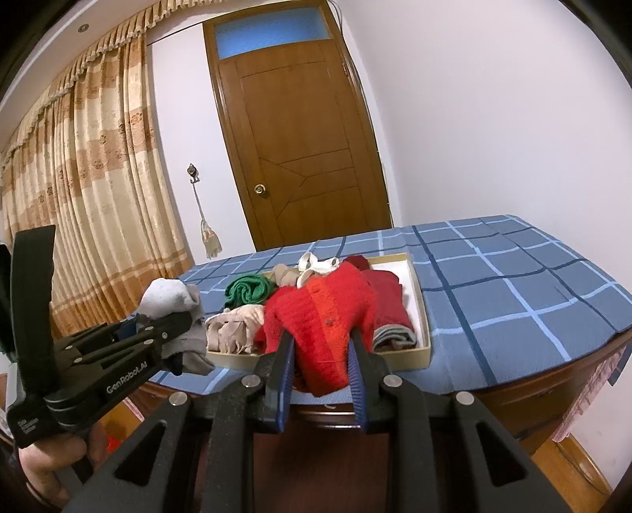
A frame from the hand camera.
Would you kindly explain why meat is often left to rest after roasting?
Resting lets the juices settle back through the meat so that it stays moist when carved.
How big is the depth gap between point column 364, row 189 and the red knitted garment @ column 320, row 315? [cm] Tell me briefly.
135.8 cm farther.
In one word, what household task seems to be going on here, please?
Tidying
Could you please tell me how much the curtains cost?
I can't tell from the photo how much the curtains cost.
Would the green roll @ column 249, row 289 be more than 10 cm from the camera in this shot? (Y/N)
Y.
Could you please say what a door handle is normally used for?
A door handle is normally used for opening and closing a door.
